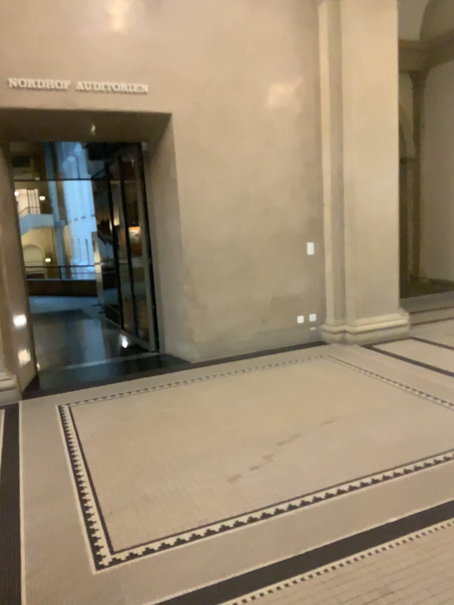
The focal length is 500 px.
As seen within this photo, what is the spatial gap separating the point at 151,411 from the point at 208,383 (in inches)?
32.8

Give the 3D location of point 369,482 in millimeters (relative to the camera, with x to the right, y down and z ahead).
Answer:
(830, 1082, 2902)

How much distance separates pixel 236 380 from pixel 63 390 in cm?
171

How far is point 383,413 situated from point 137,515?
81.0 inches

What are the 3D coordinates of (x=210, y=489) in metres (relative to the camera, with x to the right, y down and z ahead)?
(-0.09, 1.13, 2.92)

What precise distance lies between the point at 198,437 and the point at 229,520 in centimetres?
107

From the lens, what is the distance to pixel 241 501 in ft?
9.10

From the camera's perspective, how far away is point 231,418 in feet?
13.0

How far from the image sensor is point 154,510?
8.93ft

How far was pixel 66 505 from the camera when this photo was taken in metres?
2.81

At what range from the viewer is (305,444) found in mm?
3424

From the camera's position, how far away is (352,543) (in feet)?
7.74

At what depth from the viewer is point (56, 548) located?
8.02 ft

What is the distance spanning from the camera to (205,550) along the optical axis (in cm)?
237

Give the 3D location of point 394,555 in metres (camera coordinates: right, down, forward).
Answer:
(0.77, 1.18, 2.26)

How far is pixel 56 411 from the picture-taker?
14.1 ft
